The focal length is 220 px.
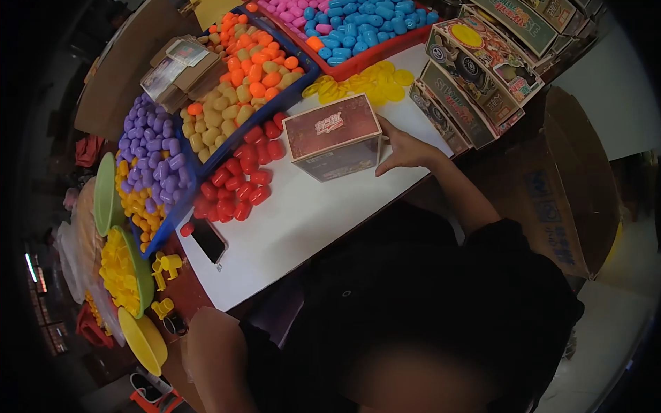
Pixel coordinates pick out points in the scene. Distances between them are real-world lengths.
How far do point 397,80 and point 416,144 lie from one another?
8.55 inches

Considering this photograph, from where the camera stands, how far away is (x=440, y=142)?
404mm

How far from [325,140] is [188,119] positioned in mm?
442

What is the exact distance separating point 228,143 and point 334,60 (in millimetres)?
303

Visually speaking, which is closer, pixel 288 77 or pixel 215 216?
pixel 288 77

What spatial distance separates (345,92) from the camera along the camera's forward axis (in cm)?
44.3

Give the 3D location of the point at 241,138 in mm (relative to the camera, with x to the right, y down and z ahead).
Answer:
(-208, -154, 447)

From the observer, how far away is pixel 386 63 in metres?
0.431

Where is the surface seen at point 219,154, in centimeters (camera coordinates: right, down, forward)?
(-25.8, -11.9, 43.6)

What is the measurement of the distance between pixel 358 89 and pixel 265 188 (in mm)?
311

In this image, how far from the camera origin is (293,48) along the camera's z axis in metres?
0.405

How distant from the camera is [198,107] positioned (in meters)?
0.439

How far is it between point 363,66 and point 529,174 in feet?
1.968

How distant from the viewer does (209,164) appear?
1.428 feet

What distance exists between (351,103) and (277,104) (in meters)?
0.237

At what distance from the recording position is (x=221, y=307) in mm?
499

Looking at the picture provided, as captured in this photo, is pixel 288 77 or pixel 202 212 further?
pixel 202 212

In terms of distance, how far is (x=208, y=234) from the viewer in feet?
1.615

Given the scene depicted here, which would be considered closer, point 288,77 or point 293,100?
point 288,77

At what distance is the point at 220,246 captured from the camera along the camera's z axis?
0.486 meters

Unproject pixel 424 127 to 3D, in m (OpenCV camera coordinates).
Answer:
(0.200, -0.172, 0.408)
